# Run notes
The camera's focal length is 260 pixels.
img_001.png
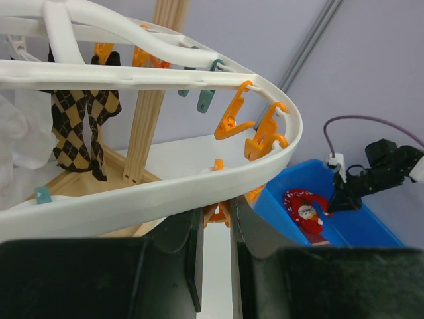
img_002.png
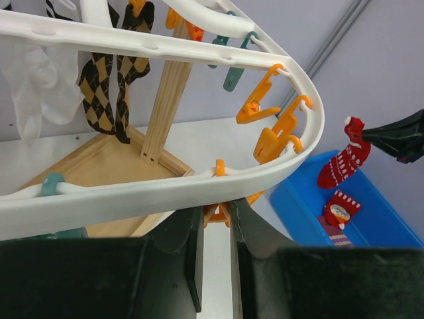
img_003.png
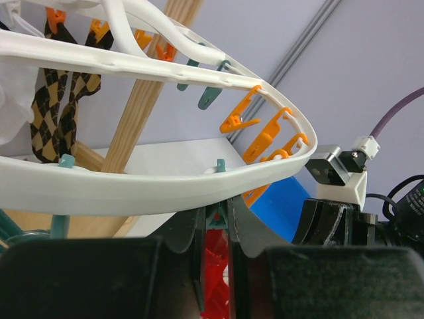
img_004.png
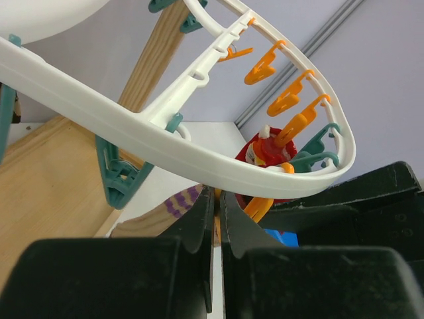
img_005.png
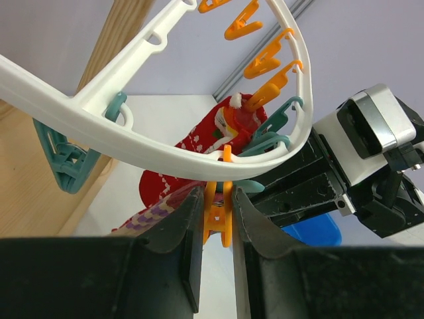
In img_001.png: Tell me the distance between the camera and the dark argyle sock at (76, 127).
19.1 in
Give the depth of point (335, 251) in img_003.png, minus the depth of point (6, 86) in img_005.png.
-2.0 in
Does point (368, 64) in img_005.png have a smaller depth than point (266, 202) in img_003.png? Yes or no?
Yes
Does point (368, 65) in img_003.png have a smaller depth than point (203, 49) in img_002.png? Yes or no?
No
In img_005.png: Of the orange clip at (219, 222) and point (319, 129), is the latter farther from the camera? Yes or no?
Yes
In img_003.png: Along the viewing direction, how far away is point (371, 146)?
10.2 in
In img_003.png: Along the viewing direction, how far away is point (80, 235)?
21.1 in
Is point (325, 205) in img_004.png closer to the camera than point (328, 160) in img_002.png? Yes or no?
Yes
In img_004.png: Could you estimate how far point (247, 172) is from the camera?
4.2 in
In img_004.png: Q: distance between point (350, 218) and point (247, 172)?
4.8 in
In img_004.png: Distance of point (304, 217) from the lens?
7.2 in
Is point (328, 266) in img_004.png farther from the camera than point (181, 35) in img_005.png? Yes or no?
No
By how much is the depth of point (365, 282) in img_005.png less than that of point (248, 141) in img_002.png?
33.1 in
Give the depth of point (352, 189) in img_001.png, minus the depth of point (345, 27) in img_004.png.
-4.6 in
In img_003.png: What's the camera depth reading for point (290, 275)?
1.3 in
